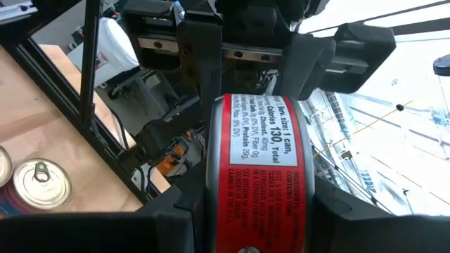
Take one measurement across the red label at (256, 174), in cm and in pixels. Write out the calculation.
Real size ≈ 2.7 cm
Edge pixels: (219, 173), (304, 177)
Size in pixels = √((304 - 219)² + (177 - 173)²) = 85 px
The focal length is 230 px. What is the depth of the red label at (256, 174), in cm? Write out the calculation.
Depth = focal length × real size / size in pixels = 230 × 2.7 / 85 = 7.3 cm
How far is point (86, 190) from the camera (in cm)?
45.5
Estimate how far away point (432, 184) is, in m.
3.160
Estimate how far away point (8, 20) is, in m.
0.421
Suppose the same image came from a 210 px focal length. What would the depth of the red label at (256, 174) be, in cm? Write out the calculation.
Depth = focal length × real size / size in pixels = 210 × 2.7 / 85 = 6.7 cm
